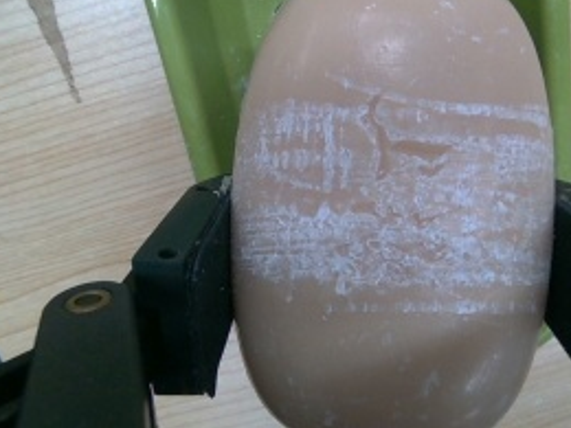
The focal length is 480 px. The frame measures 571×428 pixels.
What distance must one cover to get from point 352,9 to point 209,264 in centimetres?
4.4

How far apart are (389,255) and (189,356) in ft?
0.11

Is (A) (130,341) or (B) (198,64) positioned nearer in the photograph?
(A) (130,341)

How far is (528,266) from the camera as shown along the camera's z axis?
2.75 inches

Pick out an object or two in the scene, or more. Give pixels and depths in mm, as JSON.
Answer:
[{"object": "green dish", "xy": [200, 60], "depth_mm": 117}, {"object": "soap bar", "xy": [392, 211], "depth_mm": 65}]

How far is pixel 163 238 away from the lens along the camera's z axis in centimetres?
7.5

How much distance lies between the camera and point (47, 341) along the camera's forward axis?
0.210 ft

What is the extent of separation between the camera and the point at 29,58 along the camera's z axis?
15.2 cm

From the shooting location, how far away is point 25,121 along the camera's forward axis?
0.520 ft

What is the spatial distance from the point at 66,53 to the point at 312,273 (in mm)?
121

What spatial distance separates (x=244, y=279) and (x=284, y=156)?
0.02 metres

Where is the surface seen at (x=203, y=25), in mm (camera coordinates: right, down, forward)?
(-20, -47, 120)

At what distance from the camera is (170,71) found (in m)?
0.11

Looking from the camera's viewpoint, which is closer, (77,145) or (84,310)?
(84,310)

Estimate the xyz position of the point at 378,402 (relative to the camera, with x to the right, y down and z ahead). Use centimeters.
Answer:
(1.4, 2.9, 7.3)

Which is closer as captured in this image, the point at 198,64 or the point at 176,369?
the point at 176,369

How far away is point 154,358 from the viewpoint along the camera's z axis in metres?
0.07

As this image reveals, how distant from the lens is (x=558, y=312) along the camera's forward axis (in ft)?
0.25
